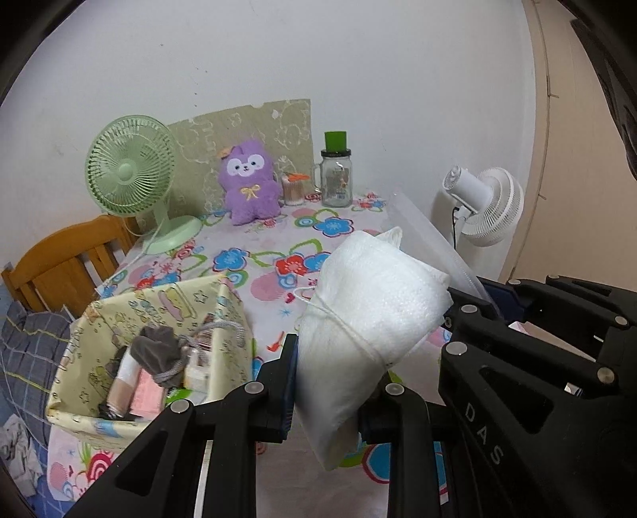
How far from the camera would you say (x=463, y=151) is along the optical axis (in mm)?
703

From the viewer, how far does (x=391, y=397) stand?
71mm

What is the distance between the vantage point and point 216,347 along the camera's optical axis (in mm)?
156

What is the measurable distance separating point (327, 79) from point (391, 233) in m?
0.644

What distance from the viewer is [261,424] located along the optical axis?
6.4 centimetres

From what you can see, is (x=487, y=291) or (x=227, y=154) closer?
(x=487, y=291)

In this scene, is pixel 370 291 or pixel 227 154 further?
pixel 227 154

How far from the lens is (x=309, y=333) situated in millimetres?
93

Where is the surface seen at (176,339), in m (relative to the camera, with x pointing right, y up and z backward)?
(-0.121, -0.051, -0.176)

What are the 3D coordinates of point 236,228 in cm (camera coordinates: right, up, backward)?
(-19.4, 11.6, -53.6)

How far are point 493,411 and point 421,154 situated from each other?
32.85 inches

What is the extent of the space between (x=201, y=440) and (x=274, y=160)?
0.670 metres

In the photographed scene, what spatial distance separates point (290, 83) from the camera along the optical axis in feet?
1.595

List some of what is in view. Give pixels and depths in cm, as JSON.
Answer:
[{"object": "yellow patterned fabric basket", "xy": [119, 314], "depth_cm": 21.0}, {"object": "green lid", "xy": [336, 141], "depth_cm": 49.4}, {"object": "grey pouch", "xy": [157, 349], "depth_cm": 16.5}, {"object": "small swab pot", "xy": [293, 187], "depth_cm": 58.1}, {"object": "purple plush", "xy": [249, 179], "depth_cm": 51.2}, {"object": "green desk fan", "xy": [131, 167], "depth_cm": 31.9}]

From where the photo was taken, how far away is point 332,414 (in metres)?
0.073

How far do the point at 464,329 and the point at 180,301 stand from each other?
0.244m

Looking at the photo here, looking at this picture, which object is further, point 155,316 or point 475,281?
point 155,316

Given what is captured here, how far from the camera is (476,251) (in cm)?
104.4
